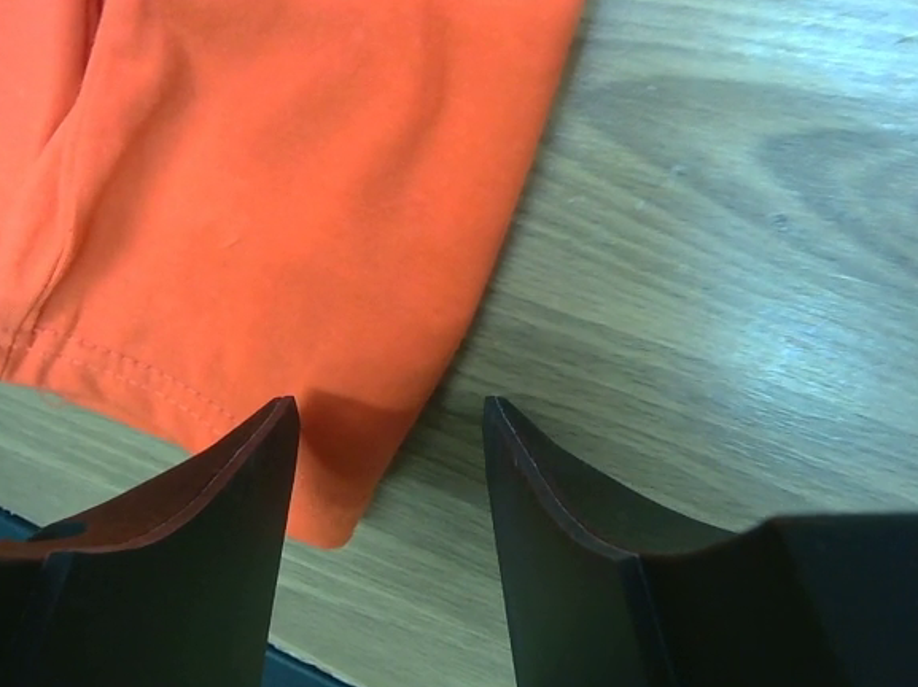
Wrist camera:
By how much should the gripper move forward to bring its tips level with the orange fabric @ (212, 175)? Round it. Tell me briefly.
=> About 4 centimetres, forward only.
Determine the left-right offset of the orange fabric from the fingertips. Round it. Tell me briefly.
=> Probably 4 centimetres left.
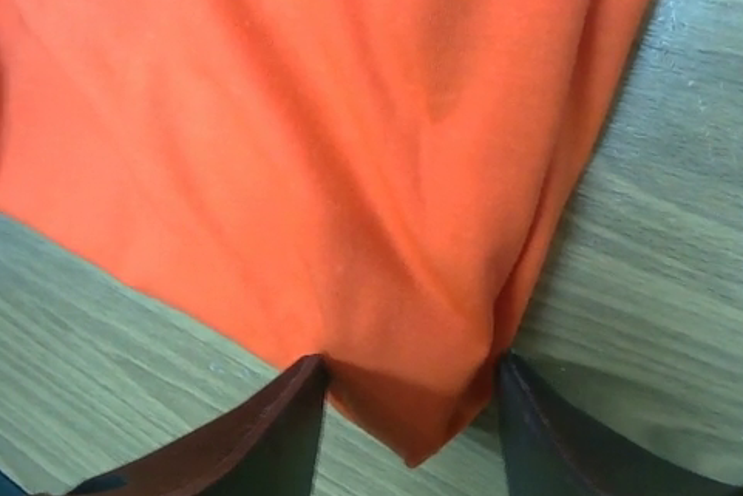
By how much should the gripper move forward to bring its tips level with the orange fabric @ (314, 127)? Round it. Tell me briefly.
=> About 4 centimetres, forward only.
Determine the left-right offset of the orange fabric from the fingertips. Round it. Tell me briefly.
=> Probably 2 centimetres left.
